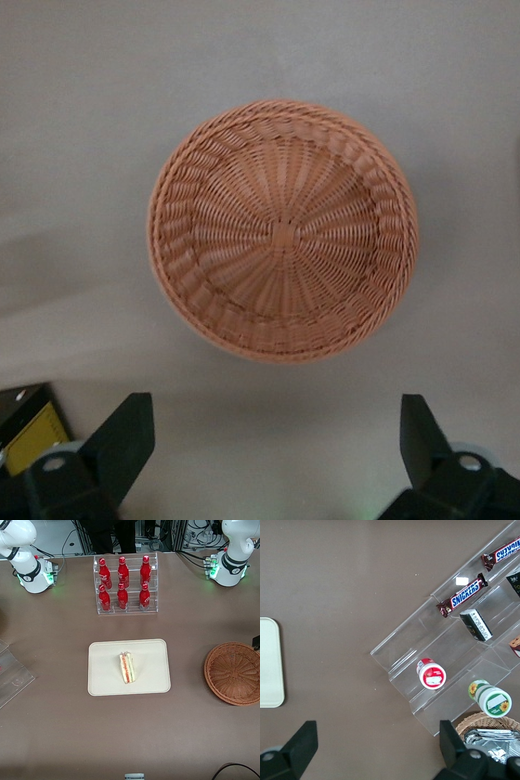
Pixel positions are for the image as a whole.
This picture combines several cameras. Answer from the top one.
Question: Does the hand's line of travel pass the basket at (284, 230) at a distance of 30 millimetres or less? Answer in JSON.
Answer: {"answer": false}

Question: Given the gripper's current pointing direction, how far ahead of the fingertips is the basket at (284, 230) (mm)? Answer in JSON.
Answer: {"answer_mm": 342}

